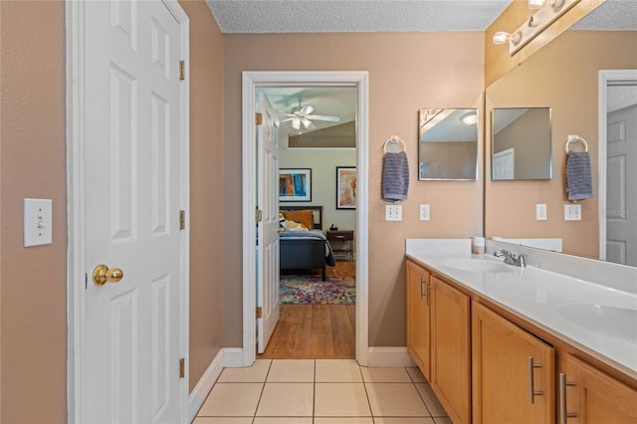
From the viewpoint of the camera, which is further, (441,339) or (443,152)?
(443,152)

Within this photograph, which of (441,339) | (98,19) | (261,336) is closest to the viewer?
(98,19)

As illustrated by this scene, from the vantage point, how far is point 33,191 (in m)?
0.77

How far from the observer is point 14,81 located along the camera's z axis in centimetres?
72

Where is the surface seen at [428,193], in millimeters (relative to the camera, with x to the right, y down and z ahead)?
(815, -136, 2254)

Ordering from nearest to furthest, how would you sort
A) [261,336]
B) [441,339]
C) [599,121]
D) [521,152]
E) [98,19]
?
[98,19] < [599,121] < [441,339] < [521,152] < [261,336]

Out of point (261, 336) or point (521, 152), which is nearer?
point (521, 152)

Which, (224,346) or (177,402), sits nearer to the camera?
(177,402)

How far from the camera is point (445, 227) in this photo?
225 cm

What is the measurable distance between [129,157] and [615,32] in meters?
1.98

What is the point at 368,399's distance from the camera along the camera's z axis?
1851mm

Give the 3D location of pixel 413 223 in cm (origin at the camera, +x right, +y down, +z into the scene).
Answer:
(70, 8, 225)

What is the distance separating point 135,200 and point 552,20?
223 cm

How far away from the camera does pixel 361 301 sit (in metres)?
2.24

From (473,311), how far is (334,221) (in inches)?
222

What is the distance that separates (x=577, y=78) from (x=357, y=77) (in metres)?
1.28

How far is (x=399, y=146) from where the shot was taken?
224 centimetres

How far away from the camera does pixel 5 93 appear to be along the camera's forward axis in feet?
2.29

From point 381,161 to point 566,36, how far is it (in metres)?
1.17

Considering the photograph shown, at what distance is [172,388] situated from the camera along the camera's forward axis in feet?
4.80

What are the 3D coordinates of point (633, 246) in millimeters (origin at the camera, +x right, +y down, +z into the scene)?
(1228, 134, 1187)

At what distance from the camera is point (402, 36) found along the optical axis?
7.33ft

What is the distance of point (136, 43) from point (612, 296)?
206 cm
